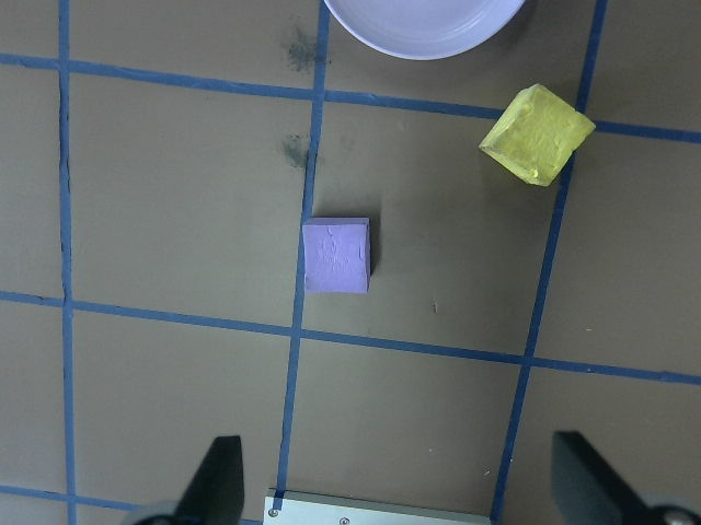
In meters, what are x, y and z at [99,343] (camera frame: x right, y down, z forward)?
(-0.274, 0.090, 0.539)

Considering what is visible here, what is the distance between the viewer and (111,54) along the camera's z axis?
1.546ft

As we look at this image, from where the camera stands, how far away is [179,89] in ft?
1.562

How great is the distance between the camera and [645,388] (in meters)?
0.524

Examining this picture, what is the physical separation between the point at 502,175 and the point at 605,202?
0.102 metres

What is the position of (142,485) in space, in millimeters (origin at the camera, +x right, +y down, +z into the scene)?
(-244, 258, 577)

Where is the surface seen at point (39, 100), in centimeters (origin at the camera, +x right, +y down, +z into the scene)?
(-30.4, -15.3, 48.3)

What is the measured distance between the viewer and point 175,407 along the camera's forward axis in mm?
552

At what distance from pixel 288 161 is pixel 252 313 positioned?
160mm

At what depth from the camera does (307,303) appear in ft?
1.701

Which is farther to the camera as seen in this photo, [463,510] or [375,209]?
[463,510]

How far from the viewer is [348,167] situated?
0.486 m

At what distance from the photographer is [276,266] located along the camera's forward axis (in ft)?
1.677

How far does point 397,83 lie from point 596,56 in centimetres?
18.0

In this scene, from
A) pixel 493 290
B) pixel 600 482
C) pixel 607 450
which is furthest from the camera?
pixel 607 450

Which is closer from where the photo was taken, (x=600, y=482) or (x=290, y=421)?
(x=600, y=482)

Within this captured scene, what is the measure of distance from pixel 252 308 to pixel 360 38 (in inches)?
11.00

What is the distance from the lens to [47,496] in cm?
58.6

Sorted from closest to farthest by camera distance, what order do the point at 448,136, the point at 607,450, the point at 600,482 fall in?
the point at 600,482
the point at 448,136
the point at 607,450

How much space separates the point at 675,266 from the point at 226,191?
445 millimetres

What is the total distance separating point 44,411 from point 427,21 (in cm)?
57.1

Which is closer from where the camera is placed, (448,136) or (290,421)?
(448,136)

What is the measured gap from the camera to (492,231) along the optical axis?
49.4 centimetres
